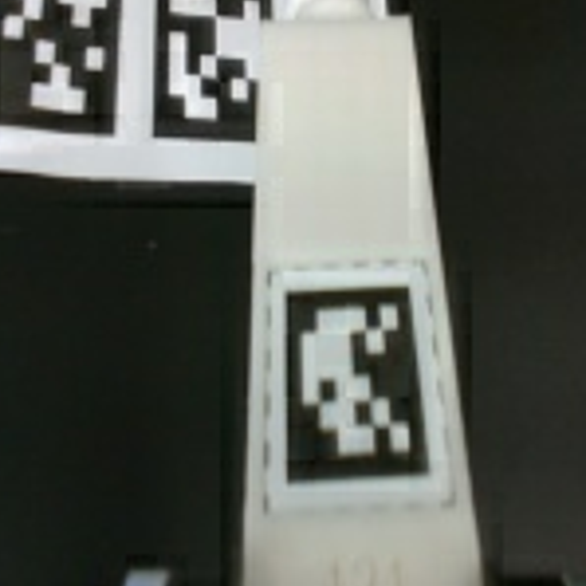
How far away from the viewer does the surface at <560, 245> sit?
9.6 inches

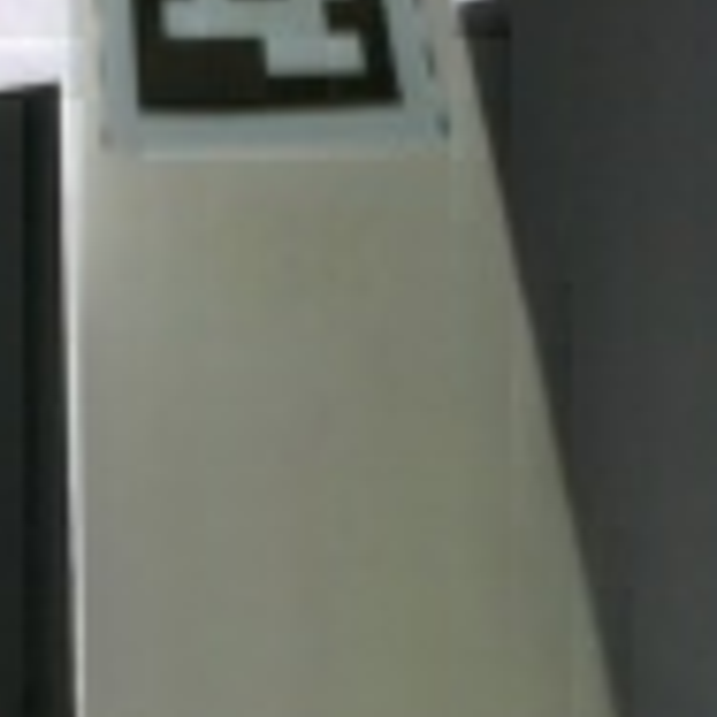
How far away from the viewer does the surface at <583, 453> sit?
11.3 inches

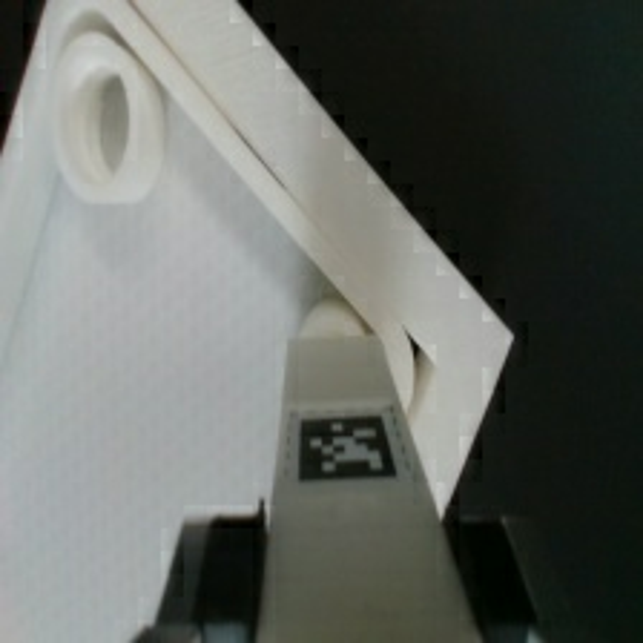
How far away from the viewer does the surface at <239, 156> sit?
6.3 inches

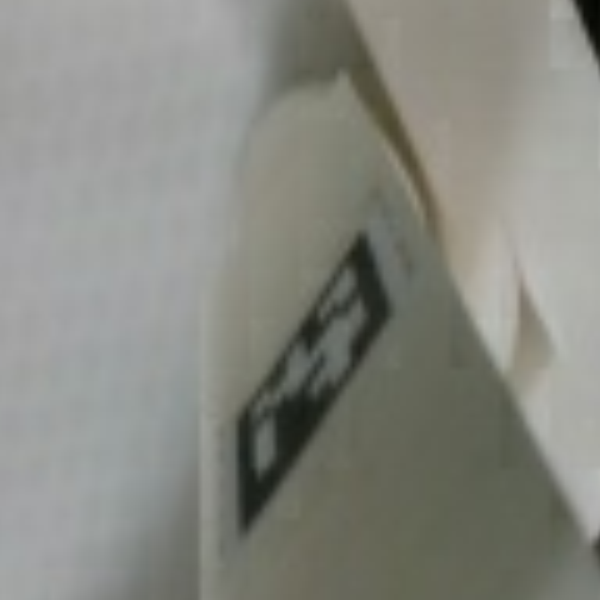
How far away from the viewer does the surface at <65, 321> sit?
7.3 inches

